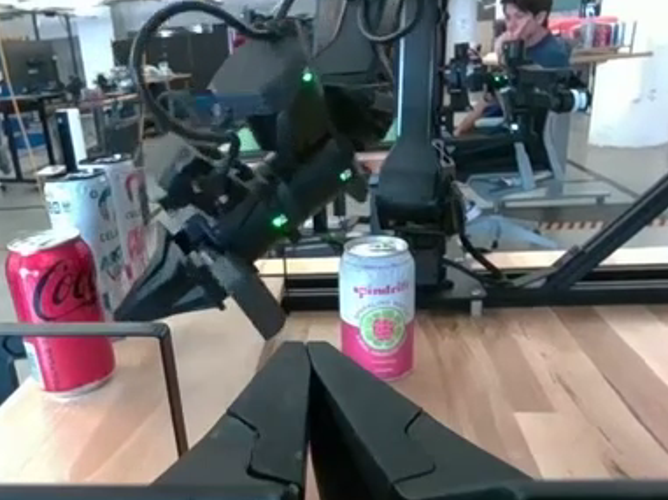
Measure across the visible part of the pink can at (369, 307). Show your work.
Physical size ≈ 6.4 cm
Opposite edges: (341, 307), (414, 307)
Apparent size = 414 - 341 = 73 px
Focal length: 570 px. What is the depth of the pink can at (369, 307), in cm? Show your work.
Depth = focal length * physical size / apparent size = 570 * 6.4 / 73 = 50.0 cm
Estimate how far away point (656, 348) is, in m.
0.540
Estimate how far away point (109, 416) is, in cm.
42.6
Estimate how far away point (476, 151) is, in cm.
202.7
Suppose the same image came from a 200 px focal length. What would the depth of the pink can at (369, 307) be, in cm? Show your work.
Depth = focal length * physical size / apparent size = 200 * 6.4 / 73 = 17.5 cm
